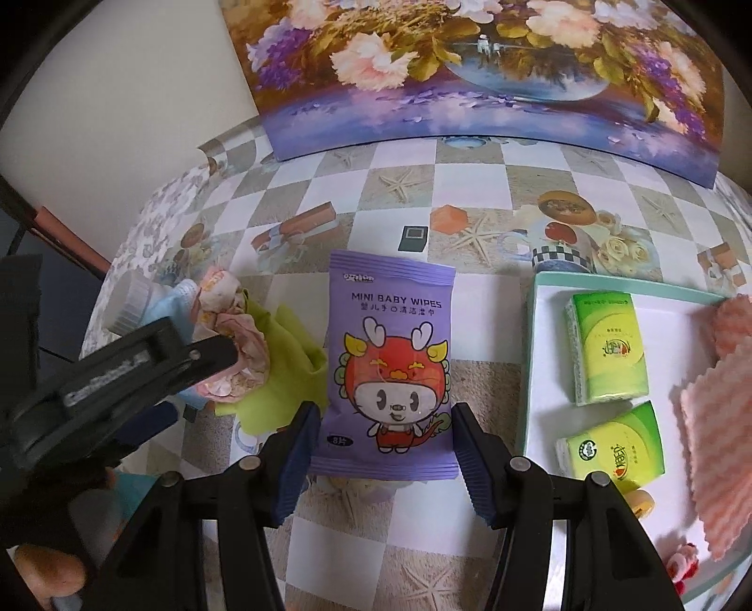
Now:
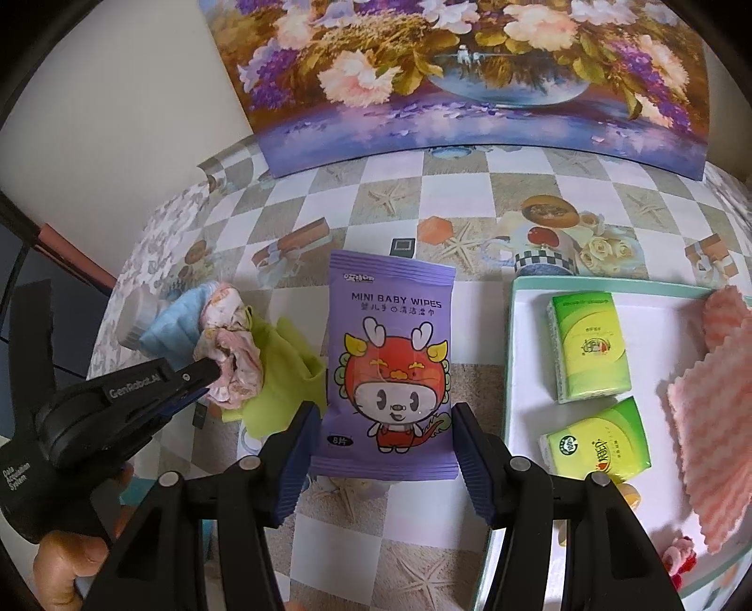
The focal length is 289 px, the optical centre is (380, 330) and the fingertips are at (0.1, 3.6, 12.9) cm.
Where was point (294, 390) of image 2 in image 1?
[293, 387]
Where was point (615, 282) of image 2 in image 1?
[634, 283]
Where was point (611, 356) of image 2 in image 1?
[631, 358]
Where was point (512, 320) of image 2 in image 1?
[532, 317]
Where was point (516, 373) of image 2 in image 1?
[534, 373]
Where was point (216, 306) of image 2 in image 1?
[211, 291]
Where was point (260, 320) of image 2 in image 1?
[258, 307]
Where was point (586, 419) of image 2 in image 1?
[605, 423]
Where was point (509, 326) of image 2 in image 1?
[529, 323]
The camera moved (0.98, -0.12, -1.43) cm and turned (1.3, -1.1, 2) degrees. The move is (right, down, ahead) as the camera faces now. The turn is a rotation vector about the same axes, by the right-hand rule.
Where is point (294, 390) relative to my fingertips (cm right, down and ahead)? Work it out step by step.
Match in image 1: (293, 387)
Lens distortion: small
Corrected for the turn = (293, 387) rotated by (-1.3, 1.1, -2) degrees = (301, 396)
Disparity in x = 301 − 294 = 7 px, too small to triangulate
Depth by eye ≈ 20.2 cm
Right of the camera ≈ -6.4 cm
Down from the camera ≈ 4.4 cm
From the fingertips = (right, down, depth) − fingertips = (-6.4, 4.4, 20.2) − (0.1, 3.6, 12.9) = (-6.5, 0.8, 7.3) cm
Between the fingers? no
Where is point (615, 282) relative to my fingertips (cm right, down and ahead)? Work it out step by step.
Match in image 1: (634, 283)
Lens distortion: too large to triangulate
Depth by eye ≈ 13.7 cm
Right of the camera ≈ 14.9 cm
Down from the camera ≈ -3.0 cm
From the fingertips = (right, down, depth) − fingertips = (14.9, -3.0, 13.7) − (0.1, 3.6, 12.9) = (14.8, -6.6, 0.8) cm
Between the fingers? no
